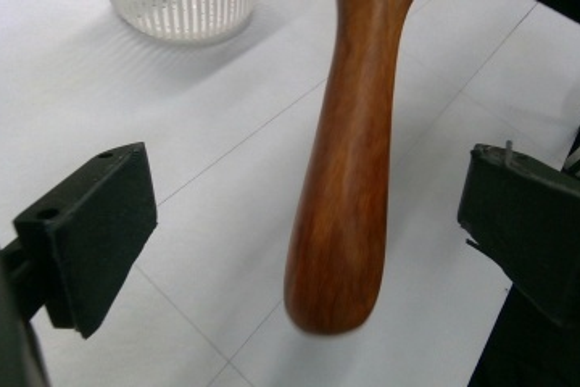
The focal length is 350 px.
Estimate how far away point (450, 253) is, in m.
0.237
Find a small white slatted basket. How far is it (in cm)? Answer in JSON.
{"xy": [179, 20], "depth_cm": 25.9}
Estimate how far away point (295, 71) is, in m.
0.293
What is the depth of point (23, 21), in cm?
26.1
